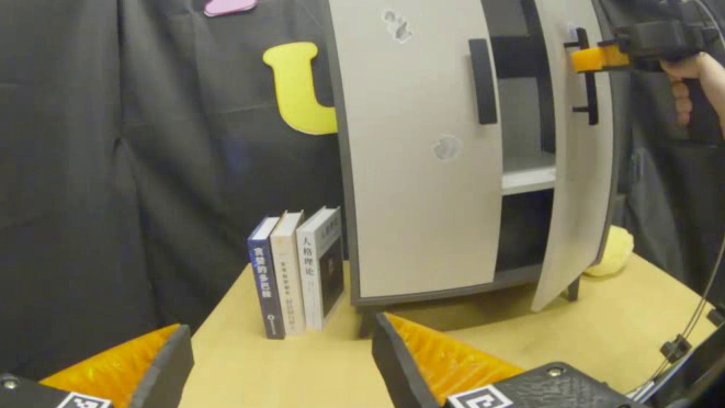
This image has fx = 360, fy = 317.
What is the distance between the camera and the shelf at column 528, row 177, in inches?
26.1 inches or so.
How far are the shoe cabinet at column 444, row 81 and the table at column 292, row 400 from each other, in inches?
Around 26.7 inches, point to point.
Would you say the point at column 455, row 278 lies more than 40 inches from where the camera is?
No.
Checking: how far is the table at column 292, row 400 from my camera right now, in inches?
It's about 21.4 inches away.
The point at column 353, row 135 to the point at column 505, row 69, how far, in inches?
Around 19.7 inches, point to point.
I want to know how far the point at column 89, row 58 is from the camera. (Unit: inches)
Roughly 29.2 inches.
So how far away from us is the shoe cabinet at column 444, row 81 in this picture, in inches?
Depth: 21.0 inches.
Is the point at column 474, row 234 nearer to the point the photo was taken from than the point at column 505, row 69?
Yes.
